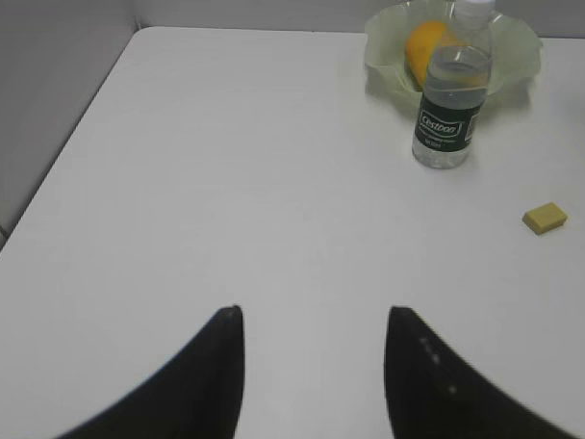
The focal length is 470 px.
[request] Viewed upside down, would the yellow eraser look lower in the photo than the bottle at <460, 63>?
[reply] no
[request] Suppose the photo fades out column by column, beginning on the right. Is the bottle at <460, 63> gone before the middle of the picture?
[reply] yes
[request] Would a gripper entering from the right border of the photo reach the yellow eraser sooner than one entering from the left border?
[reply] yes
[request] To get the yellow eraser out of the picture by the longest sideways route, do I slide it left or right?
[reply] left
